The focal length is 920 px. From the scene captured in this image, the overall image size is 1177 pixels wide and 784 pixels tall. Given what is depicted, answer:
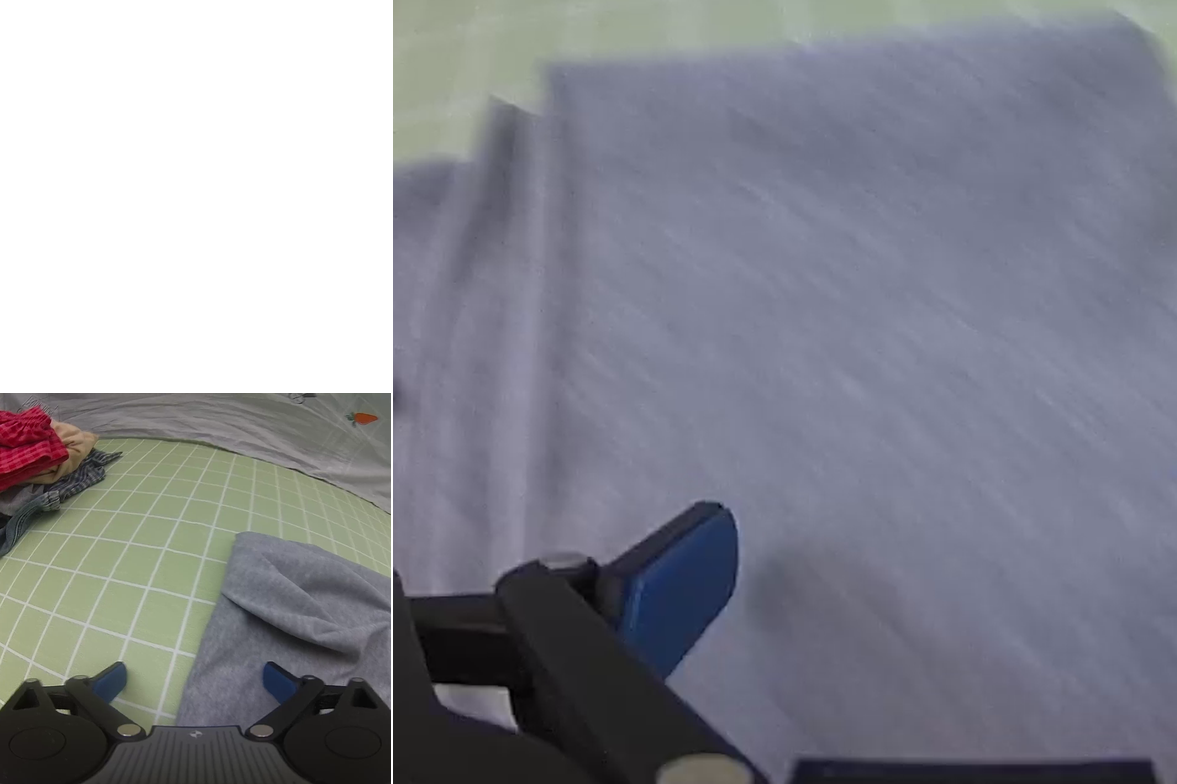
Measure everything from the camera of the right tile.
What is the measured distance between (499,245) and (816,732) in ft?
0.475

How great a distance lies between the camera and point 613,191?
23.5cm

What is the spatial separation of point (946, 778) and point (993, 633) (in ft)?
0.352

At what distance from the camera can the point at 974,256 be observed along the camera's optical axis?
220 mm

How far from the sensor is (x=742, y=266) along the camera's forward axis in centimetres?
22.3

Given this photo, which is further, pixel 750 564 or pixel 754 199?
pixel 754 199

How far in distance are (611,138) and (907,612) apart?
14.8 centimetres

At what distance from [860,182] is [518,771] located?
0.193 metres

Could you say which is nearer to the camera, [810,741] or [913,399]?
[810,741]

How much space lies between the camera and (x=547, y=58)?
29.5cm

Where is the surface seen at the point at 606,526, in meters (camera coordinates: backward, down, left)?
(-0.188, 0.028, 0.038)

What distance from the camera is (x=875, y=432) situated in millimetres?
197

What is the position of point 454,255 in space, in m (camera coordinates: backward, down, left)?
(-0.229, -0.033, 0.088)

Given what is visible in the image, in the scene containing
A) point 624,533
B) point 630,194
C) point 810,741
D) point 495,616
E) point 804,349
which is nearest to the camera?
point 495,616

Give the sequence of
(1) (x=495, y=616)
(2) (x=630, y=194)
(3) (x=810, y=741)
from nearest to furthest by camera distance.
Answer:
(1) (x=495, y=616)
(3) (x=810, y=741)
(2) (x=630, y=194)

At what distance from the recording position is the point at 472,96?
0.287 meters

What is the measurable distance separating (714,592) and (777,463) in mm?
64

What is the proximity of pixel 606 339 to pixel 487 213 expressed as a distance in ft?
0.183

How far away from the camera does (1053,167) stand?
9.03 inches

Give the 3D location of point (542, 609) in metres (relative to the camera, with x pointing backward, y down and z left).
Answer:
(-0.091, 0.022, 0.025)

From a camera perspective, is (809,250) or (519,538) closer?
(519,538)

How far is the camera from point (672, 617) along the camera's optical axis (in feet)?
0.386

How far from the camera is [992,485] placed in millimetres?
186
